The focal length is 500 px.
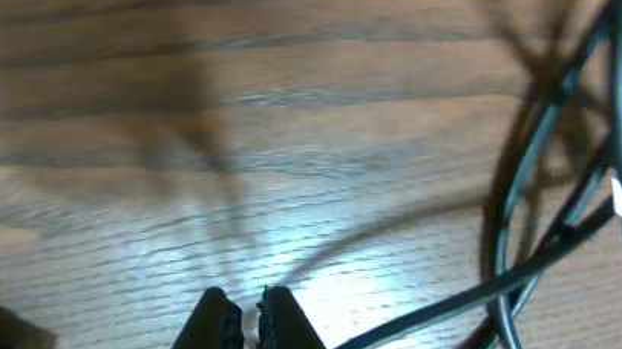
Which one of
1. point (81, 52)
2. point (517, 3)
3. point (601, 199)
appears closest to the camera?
point (81, 52)

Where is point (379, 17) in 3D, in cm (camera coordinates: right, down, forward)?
(1.7, -4.0, 12.6)

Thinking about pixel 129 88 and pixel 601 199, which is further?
pixel 601 199

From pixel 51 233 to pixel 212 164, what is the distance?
4.7 centimetres

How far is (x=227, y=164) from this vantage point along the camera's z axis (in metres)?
0.130

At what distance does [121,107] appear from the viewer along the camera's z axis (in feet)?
0.392

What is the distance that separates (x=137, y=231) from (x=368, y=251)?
0.065 m

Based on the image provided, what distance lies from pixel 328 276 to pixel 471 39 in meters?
0.075

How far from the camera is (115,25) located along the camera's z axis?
0.370ft

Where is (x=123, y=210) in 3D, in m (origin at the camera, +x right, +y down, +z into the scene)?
(-0.050, 0.010, 0.128)

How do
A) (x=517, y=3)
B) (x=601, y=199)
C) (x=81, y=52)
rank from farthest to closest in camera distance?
1. (x=601, y=199)
2. (x=517, y=3)
3. (x=81, y=52)

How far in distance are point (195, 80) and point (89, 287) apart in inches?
2.53

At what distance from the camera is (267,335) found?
77 mm

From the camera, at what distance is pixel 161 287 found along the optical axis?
137mm

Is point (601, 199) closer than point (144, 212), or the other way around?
point (144, 212)

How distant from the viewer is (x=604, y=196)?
158 mm

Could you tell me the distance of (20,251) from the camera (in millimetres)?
125

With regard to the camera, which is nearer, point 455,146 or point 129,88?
point 129,88

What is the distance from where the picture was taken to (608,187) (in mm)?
157

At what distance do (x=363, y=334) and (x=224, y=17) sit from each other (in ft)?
0.330

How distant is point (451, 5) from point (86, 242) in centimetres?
11.4

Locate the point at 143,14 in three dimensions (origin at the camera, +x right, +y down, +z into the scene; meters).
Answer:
(-0.040, -0.039, 0.114)

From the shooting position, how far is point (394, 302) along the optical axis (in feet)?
0.506
